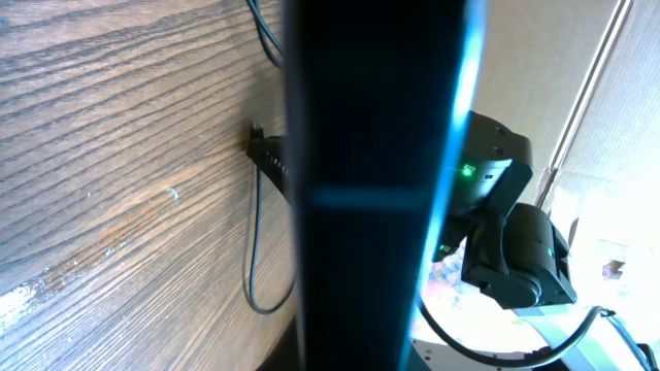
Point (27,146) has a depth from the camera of 6.1 in.
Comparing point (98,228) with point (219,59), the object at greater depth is point (219,59).
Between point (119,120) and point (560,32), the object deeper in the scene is point (560,32).
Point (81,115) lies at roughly 6.9 in from the camera.
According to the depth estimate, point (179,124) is 9.4 in from the camera.
